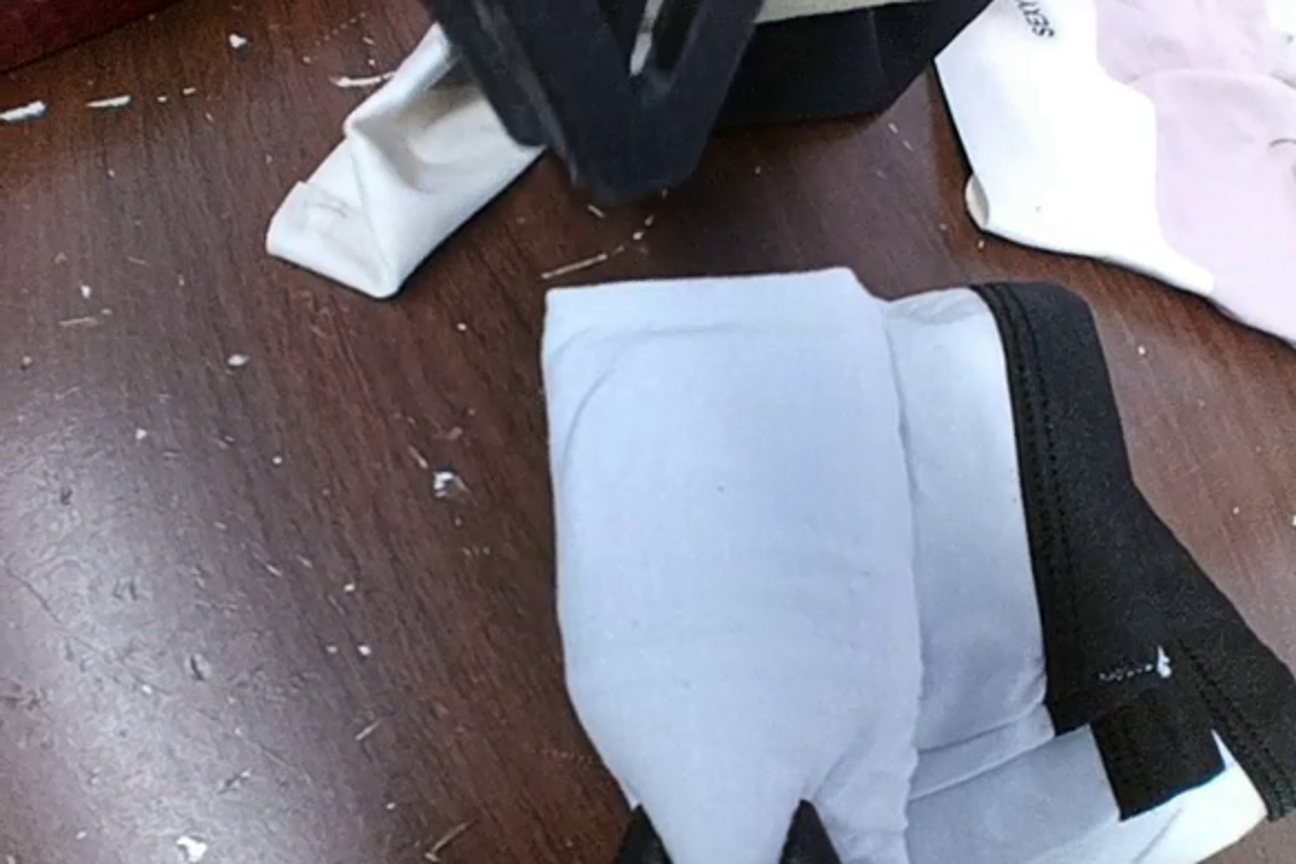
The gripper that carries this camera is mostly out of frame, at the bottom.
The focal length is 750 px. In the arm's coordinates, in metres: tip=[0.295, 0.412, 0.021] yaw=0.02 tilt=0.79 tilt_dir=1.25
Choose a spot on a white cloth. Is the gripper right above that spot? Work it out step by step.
White cloth: pixel (424, 158)
Spot straight below the gripper: (728, 836)
Gap right in the image: about -0.051 m
Gap up in the image: about 0.102 m
Image right, in the arm's axes = (cos(yaw), sin(yaw)) = (cos(0.02), sin(0.02)) = (1.000, 0.020)
Image up, in the arm's axes = (-sin(yaw), cos(yaw)) = (-0.020, 1.000)
Move = gap right * image right + gap up * image up = -0.051 * (1.000, 0.020) + 0.102 * (-0.020, 1.000) = (-0.053, 0.101) m
Target = tip + move = (0.295, 0.412) + (-0.053, 0.101) = (0.242, 0.513) m
Length of the move = sqrt((-0.053)^2 + 0.101^2) = 0.114 m
Lined up (within 0.02 m)? 0.114 >= 0.02, so no
